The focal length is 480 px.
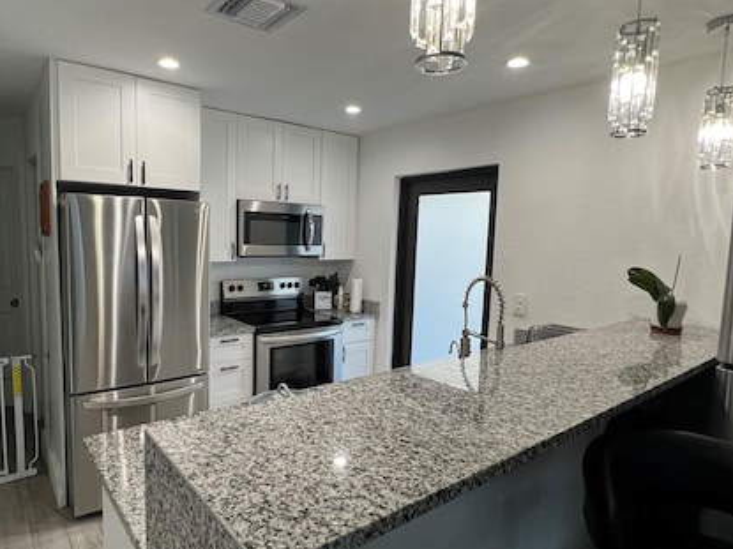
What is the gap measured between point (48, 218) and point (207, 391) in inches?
53.0

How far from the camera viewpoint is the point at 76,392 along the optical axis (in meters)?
2.37

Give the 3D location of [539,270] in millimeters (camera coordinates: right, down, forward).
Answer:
(1025, -21, 3020)

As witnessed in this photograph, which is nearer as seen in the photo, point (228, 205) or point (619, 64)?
point (619, 64)

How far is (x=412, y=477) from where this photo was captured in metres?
0.73

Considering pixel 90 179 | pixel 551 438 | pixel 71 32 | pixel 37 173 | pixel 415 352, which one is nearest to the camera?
pixel 551 438

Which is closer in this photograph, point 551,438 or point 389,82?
point 551,438

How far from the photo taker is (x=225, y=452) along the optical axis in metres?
0.77

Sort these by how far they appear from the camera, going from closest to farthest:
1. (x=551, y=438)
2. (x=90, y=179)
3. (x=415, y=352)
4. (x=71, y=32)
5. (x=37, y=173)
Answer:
(x=551, y=438)
(x=71, y=32)
(x=90, y=179)
(x=37, y=173)
(x=415, y=352)

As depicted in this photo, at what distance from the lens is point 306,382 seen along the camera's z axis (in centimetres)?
363

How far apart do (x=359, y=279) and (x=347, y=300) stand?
0.24 meters

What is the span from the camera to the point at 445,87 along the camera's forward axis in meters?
2.84

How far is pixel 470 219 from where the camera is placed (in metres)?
3.53

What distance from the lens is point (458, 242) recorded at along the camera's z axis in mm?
3621

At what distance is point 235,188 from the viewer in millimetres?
3468

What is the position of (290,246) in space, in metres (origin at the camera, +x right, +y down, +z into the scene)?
(-0.62, -0.22, 3.76)

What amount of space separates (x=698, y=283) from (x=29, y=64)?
11.4 ft

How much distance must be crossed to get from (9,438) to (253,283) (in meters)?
2.07

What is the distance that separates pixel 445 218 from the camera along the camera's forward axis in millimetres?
3702

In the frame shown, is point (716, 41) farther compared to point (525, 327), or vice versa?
point (525, 327)

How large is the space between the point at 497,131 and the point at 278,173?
1.60 meters

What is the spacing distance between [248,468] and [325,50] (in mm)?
2030

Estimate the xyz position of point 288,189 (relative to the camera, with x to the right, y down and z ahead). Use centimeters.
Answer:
(-63, -67, 376)
